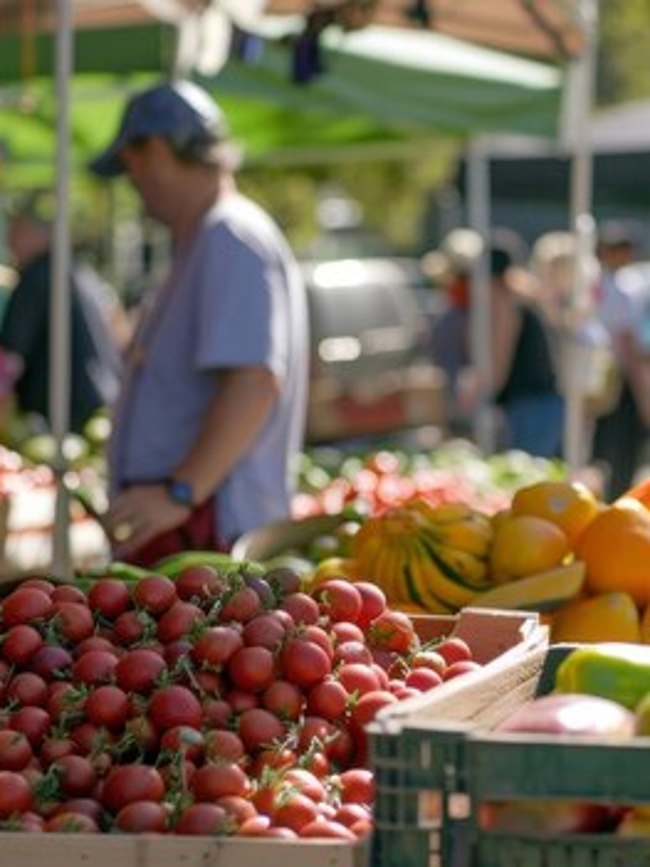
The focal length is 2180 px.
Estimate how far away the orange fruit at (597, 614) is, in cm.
351.0
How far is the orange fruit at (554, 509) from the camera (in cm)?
378.1
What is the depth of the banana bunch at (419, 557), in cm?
378.3
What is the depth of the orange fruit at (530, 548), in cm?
370.7
